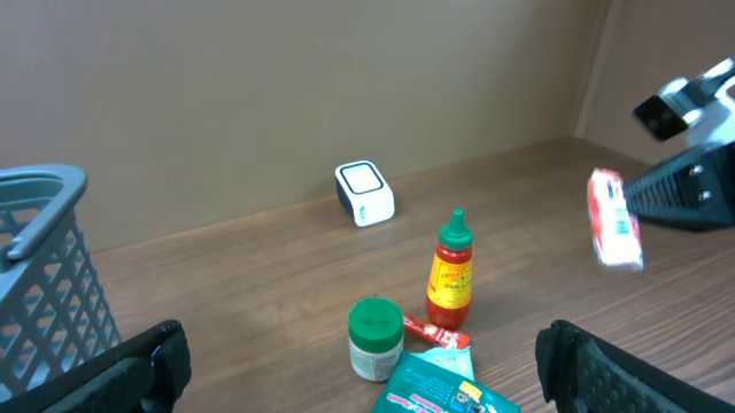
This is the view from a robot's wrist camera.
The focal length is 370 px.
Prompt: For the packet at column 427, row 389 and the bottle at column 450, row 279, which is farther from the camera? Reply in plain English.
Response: The bottle, by depth.

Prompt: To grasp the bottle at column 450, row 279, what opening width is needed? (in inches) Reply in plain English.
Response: Around 2.0 inches across.

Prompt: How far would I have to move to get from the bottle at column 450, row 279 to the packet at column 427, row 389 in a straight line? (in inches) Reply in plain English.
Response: Just about 5.3 inches.

